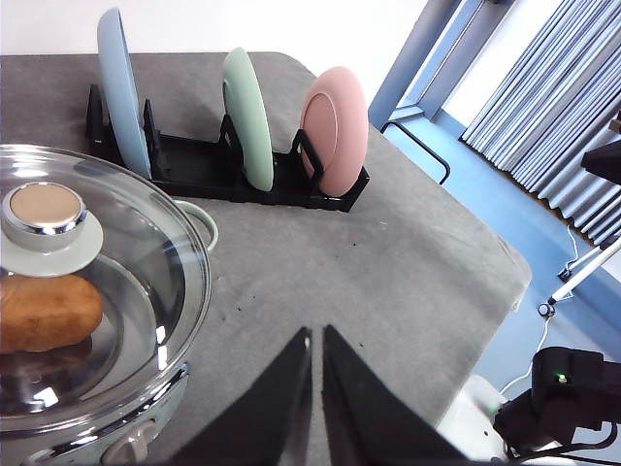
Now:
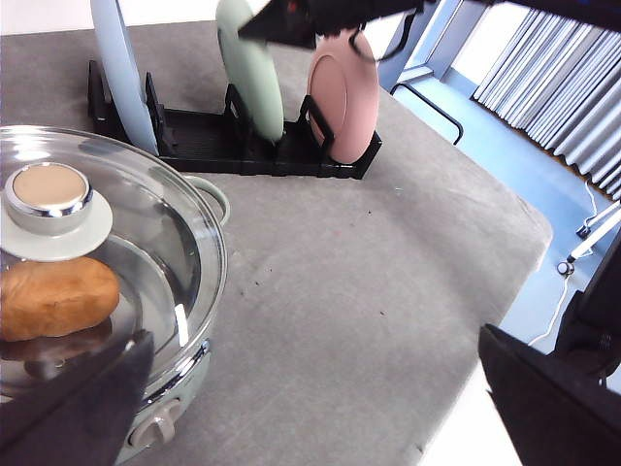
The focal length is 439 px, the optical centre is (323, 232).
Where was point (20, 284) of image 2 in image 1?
[6, 298]
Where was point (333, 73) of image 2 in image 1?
[325, 110]
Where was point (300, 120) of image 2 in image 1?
[292, 153]
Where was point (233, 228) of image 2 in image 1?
[219, 253]
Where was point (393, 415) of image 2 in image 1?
hidden
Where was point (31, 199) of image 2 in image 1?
[26, 216]
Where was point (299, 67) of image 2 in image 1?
[294, 102]
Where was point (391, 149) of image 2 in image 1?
[378, 184]
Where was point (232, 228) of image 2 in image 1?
[218, 253]
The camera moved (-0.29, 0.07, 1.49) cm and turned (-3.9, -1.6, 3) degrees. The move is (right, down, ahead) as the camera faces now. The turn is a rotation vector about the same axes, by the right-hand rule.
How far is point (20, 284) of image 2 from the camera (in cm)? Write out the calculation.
In image 1: (6, 298)
Lens distortion: small
With the camera's turn undone = (6, 298) rotated by (3.9, 1.6, -3) degrees = (30, 282)
Parallax in x = 30 − 20 = 10 px
Pixels from centre = 30 − 323 = -293 px
Depth = (focal length × move right − pixels from centre × move ahead) / parallax = (439 × (-0.29) − (-293) × 1.49) / 10 = (-127.31 − (-436.57)) / 10 = 309.26 / 10 = 30.9 cm
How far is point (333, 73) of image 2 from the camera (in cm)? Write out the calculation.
In image 1: (325, 110)
Lens distortion: small
With the camera's turn undone = (325, 110) rotated by (3.9, 1.6, -3) degrees = (330, 77)
Parallax in y = 77 − 73 = 4 px, too small to triangulate
Depth ≈ 64.7 cm
